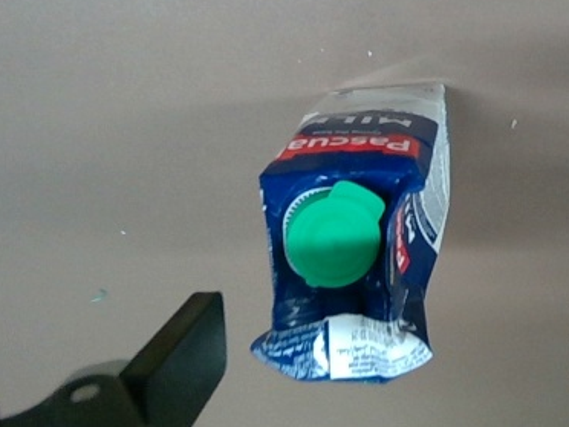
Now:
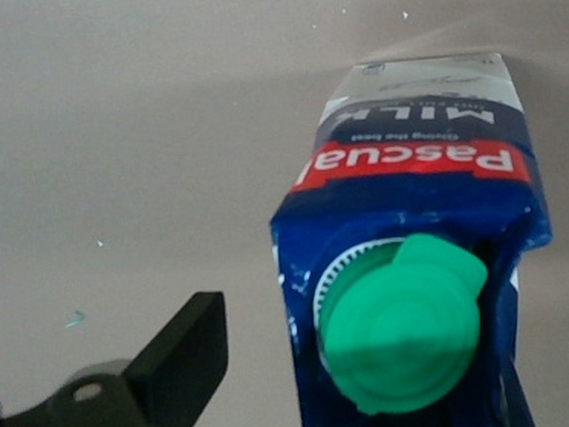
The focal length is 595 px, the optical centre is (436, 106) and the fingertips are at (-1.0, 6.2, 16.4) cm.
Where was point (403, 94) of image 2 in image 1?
[356, 109]
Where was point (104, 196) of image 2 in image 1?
[128, 193]
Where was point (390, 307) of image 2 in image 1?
[326, 223]
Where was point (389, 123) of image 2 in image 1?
[339, 125]
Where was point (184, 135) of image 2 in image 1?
[195, 145]
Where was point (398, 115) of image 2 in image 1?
[346, 120]
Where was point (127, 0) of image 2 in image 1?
[155, 39]
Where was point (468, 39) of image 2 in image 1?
[418, 72]
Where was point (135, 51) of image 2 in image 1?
[159, 78]
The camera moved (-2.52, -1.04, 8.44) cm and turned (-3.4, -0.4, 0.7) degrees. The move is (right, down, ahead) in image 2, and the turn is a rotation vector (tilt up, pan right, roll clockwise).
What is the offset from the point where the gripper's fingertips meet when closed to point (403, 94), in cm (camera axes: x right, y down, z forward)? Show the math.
Match in image 1: (356, 109)
Lens distortion: small
Without the rotation = (356, 109) rotated by (3.4, 0.4, -0.7) degrees = (360, 75)
Disparity in x = 360 − 403 = -43 px
Pixels from centre = 360 − 436 = -76 px
Depth = (focal length × move right − pixels from centre × move ahead) ÷ disparity = (595 × (-2.52) − (-76) × 8.44) ÷ (-43) = (-1499.4 − (-641.44)) ÷ (-43) = -857.96 ÷ (-43) = 20.0 cm
Right of the camera = (x − centre x) × depth ÷ focal length = (403 − 436) × 20.0 ÷ 595 = -1.1 cm
Down from the camera = (y − centre y) × depth ÷ focal length = (94 − 106) × 20.0 ÷ 595 = -0.4 cm
From the fingertips = (right, down, depth) − fingertips = (-1.1, -0.4, 20.0) − (-1.0, 6.2, 16.4) = (-0.1, -6.6, 3.6) cm
Between the fingers? no
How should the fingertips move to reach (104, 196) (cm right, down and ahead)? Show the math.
Match in image 1: (128, 193)
Lens distortion: small
Without the rotation = (128, 193) rotated by (3.4, 0.4, -0.7) degrees = (136, 161)
Disparity in y = 161 − 196 = -35 px
Pixels from centre = 161 − 106 = 55 px
Depth = (focal length × move down − pixels from centre × move ahead) ÷ disparity = (595 × (-1.04) − 55 × 8.44) ÷ (-35) = (-618.8 − 464.2) ÷ (-35) = -1083 ÷ (-35) = 30.9 cm
Right of the camera ≈ -17.4 cm
Down from the camera ≈ 4.8 cm
From the fingertips = (right, down, depth) − fingertips = (-17.4, 4.8, 30.9) − (-1.0, 6.2, 16.4) = (-16.4, -1.4, 14.5) cm
Between the fingers? no
